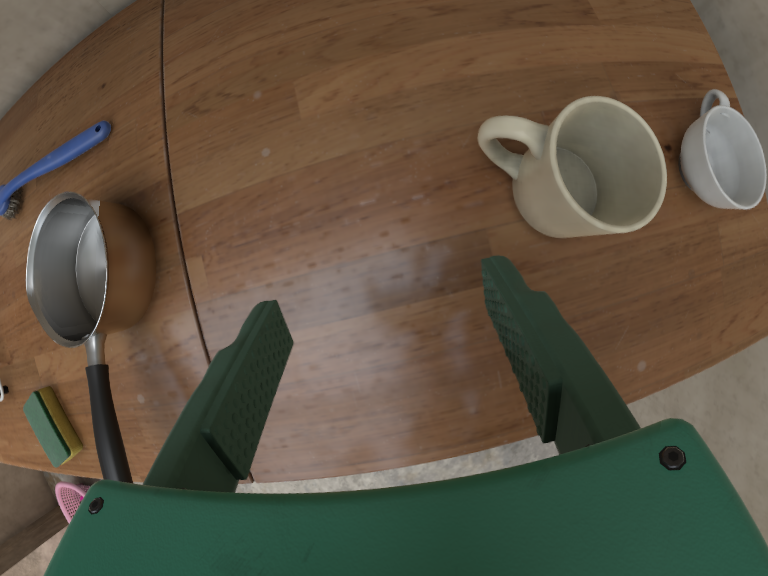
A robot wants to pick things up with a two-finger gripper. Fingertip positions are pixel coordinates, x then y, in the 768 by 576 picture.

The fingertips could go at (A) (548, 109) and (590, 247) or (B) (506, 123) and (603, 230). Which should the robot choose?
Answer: A

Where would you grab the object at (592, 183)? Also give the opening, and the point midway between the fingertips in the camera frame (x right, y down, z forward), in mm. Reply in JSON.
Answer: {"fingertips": [[554, 107], [585, 246]], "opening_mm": 90, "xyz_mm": [115, -70, 198]}

